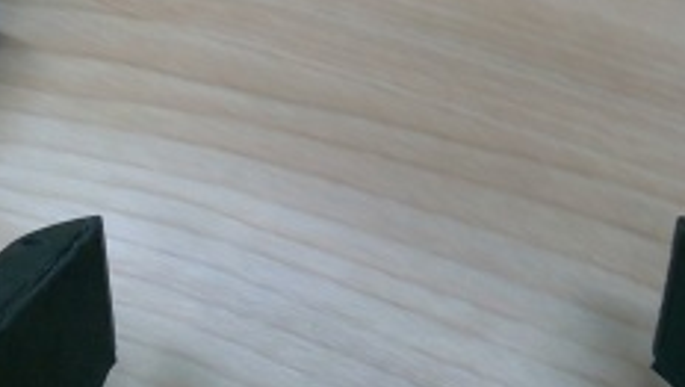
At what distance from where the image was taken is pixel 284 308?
113 mm

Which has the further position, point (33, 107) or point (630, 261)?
point (33, 107)

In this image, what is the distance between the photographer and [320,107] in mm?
133

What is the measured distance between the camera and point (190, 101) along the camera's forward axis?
13.5cm

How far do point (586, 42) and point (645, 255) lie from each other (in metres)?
0.05

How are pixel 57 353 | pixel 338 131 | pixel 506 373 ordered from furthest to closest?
pixel 338 131 > pixel 506 373 > pixel 57 353

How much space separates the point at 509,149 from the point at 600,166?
0.02m

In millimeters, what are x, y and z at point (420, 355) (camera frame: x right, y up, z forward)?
(13, -27, 108)

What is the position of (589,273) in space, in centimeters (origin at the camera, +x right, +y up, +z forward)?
(4.3, -1.4, 11.4)

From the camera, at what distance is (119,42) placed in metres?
0.14

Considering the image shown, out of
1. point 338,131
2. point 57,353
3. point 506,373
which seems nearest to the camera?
point 57,353

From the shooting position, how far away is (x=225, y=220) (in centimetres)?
12.1

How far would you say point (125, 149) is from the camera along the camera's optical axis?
0.13 m

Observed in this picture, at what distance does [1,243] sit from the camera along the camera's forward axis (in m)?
0.12

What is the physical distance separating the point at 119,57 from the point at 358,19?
0.05 meters

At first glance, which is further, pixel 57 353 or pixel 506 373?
pixel 506 373

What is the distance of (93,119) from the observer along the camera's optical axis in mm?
134

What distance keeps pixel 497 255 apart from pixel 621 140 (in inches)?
1.41

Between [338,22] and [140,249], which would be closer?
[140,249]

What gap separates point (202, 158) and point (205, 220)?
14 millimetres

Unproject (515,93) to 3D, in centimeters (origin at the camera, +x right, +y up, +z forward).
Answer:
(3.5, 2.1, 13.3)

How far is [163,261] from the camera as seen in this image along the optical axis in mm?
118

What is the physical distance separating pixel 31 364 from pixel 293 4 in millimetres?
104
